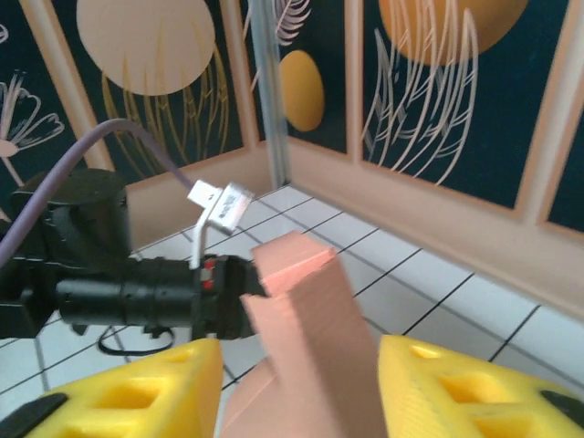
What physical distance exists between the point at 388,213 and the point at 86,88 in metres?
0.627

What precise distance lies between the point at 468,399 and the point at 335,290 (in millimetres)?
102

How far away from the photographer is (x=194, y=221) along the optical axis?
2.841ft

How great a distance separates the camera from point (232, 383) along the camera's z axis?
0.461 metres

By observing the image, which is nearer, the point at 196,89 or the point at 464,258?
the point at 464,258

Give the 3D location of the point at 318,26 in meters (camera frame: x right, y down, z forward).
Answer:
(0.052, -0.386, 0.702)

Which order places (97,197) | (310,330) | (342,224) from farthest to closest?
1. (342,224)
2. (97,197)
3. (310,330)

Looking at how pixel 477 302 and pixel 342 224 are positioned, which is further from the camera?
pixel 342 224

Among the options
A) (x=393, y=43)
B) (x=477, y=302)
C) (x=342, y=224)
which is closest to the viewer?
(x=477, y=302)

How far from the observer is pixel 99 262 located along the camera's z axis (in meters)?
0.251

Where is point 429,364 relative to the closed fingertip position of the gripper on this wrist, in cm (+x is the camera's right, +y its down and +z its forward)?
(2.6, -0.6, -2.1)

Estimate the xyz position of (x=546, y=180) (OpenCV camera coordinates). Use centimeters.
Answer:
(34.5, -5.8, 48.4)

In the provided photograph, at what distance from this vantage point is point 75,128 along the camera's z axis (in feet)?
2.192

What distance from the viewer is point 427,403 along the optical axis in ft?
0.203

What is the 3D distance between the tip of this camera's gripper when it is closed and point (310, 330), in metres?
0.072

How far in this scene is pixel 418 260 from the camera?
63.3 cm

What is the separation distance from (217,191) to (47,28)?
54.4 cm

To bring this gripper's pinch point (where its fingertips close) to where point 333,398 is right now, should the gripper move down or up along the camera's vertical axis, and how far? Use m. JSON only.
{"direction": "down", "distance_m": 0.049}

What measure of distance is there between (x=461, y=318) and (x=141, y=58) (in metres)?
0.728

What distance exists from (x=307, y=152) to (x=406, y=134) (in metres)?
0.300

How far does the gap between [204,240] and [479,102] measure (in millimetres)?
448

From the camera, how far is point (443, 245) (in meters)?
0.659

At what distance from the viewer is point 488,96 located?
50.1cm

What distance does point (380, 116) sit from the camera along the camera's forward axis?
26.24 inches

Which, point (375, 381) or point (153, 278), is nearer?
point (375, 381)

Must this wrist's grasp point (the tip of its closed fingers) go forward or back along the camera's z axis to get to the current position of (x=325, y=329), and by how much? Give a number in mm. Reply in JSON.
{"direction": "forward", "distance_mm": 75}

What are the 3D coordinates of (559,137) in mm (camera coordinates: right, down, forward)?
(340, -108, 452)
